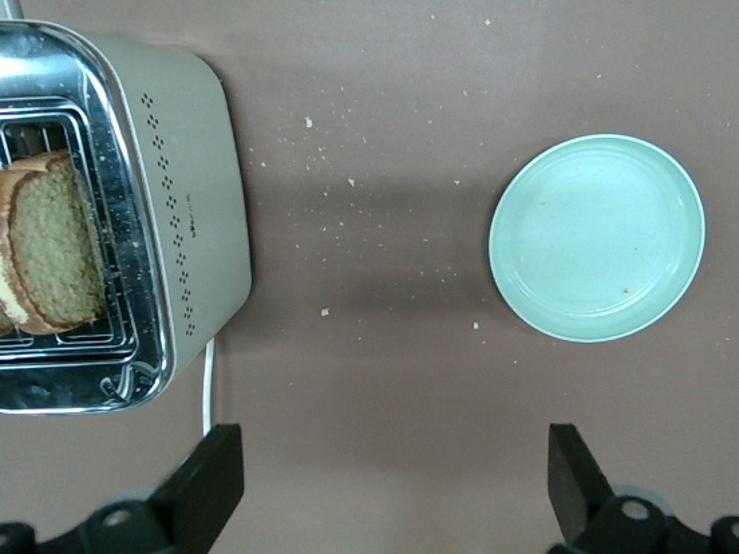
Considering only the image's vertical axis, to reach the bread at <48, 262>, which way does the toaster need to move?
down

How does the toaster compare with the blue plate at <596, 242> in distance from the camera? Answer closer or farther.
closer

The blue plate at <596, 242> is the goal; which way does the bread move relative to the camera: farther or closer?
farther

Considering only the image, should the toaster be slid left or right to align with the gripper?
right

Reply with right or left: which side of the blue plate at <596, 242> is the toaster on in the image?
left

